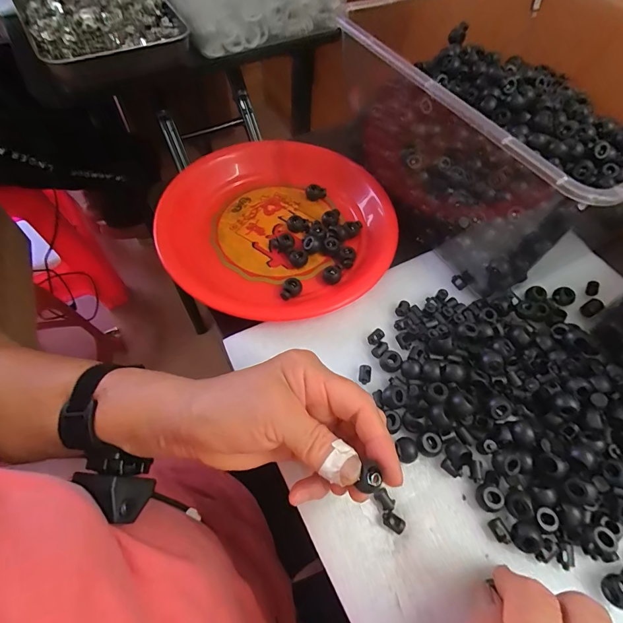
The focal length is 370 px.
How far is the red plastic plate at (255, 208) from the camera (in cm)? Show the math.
Edge pixels: (153, 230), (398, 230)
Real size ≈ 24.3 cm
Apparent size = 398 - 153 = 245 px
Depth = focal length * real size / apparent size = 370 * 24.3 / 245 = 36.7 cm
